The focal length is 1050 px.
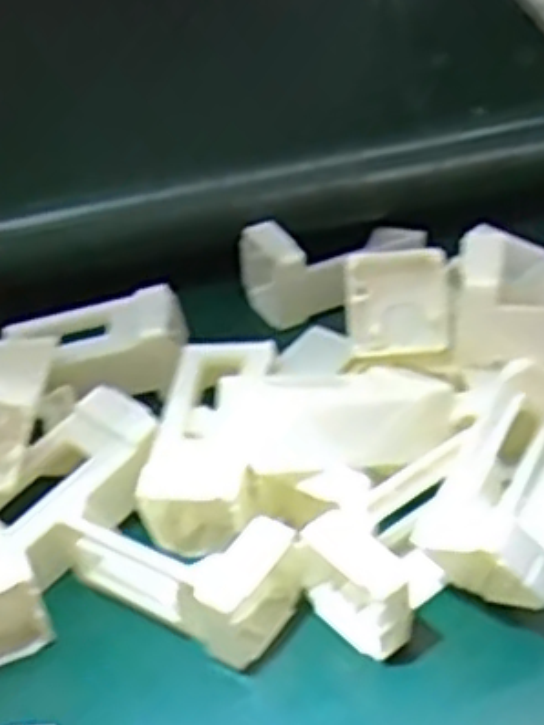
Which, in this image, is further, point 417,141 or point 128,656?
point 417,141

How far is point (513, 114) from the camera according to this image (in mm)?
682

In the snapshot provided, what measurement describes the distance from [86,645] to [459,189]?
382 mm

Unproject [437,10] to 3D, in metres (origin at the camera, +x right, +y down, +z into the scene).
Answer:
(0.117, -0.249, 0.777)

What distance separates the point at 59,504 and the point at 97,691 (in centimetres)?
9.0

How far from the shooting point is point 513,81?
0.71 m

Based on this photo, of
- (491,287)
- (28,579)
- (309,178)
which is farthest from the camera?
(309,178)

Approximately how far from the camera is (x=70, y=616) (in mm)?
511

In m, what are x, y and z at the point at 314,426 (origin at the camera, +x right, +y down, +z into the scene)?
(0.021, 0.032, 0.527)

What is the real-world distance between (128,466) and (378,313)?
0.507 ft

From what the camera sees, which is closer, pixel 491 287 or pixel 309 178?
pixel 491 287

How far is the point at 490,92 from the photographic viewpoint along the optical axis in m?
0.72

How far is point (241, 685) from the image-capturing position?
468 millimetres

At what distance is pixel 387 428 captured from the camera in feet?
1.75

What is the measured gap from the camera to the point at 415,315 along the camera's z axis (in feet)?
1.84

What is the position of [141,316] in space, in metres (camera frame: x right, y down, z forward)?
(-0.075, -0.026, 0.604)

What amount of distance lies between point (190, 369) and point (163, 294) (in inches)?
3.10

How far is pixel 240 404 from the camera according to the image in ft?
1.73

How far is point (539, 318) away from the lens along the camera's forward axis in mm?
525

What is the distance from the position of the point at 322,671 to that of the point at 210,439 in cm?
12.6

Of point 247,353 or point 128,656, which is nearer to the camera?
point 128,656

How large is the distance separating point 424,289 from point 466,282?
0.04m

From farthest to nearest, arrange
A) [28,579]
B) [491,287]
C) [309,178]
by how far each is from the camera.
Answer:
[309,178]
[491,287]
[28,579]
